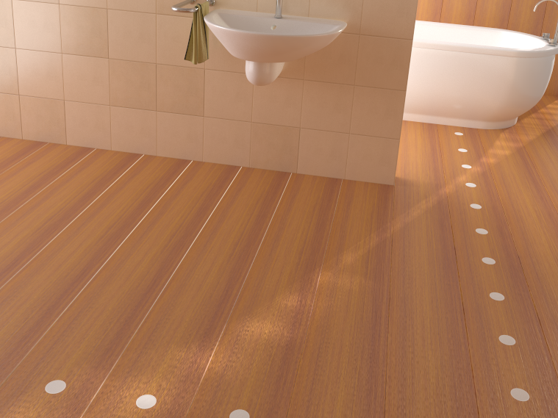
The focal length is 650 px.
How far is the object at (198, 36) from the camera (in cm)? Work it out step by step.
Edges: (207, 1), (194, 64)
Real size ≈ 31.9 cm
Size in the image = √((207 − 194)² + (64 − 1)²) = 64 px
Distance from the camera = focal length × real size ÷ size in the image = 650 × 31.9 ÷ 64 = 324.0 cm
